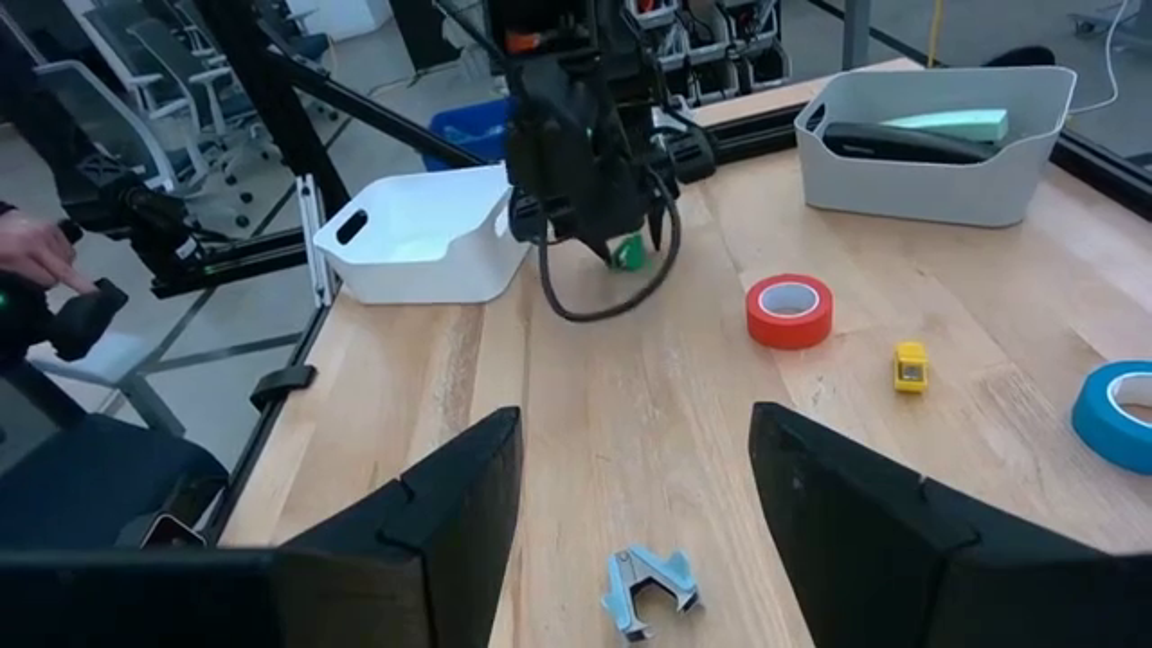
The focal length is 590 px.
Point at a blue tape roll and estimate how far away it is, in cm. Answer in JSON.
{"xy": [1113, 432], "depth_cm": 30.4}
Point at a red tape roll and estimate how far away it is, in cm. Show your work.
Position in the image: (789, 297)
Edge pixels: (747, 311), (832, 311)
Size in the image = 832 - 747 = 85 px
Real size ≈ 5.9 cm
Distance = focal length × real size / size in the image = 590 × 5.9 / 85 = 41.0 cm
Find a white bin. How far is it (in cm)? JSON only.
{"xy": [969, 195], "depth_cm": 45.6}
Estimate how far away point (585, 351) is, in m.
0.482
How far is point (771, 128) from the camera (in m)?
0.681
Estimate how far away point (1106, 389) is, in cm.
31.7
